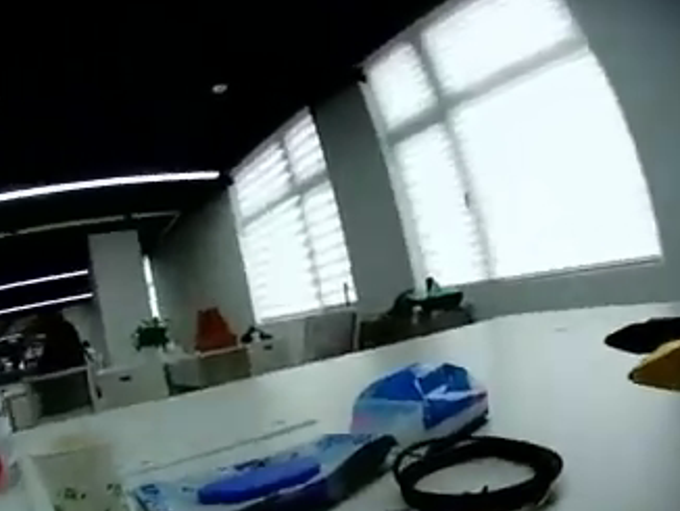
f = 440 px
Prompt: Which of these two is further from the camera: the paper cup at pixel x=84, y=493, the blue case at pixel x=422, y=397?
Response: the blue case

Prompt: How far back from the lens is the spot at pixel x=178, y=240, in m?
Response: 5.92 m

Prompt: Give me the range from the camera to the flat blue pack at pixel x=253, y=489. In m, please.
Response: 0.29 m

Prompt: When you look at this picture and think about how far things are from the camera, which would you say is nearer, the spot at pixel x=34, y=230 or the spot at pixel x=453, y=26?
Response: the spot at pixel x=453, y=26

